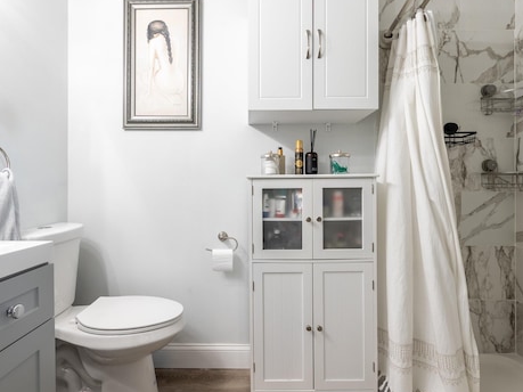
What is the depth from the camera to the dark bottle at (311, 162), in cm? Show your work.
Edge pixels: (311, 151), (311, 174)
Physical size across the view ≈ 12.7 cm
Size in pixels = 174 - 151 = 23 px
Focal length ≈ 330 px
Distance from the camera = focal length · physical size / size in pixels = 330 · 12.7 / 23 = 182.2 cm
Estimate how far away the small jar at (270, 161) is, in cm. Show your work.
Edge pixels: (270, 151), (270, 175)
Physical size across the view ≈ 12.7 cm
Size in pixels = 175 - 151 = 24 px
Distance from the camera = focal length · physical size / size in pixels = 330 · 12.7 / 24 = 174.6 cm
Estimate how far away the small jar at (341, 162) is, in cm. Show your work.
Edge pixels: (339, 150), (339, 174)
Physical size across the view ≈ 12.2 cm
Size in pixels = 174 - 150 = 24 px
Distance from the camera = focal length · physical size / size in pixels = 330 · 12.2 / 24 = 167.7 cm
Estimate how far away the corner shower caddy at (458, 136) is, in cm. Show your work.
Edge pixels: (443, 133), (477, 133)
Physical size across the view ≈ 18.7 cm
Size in pixels = 477 - 443 = 34 px
Distance from the camera = focal length · physical size / size in pixels = 330 · 18.7 / 34 = 181.5 cm
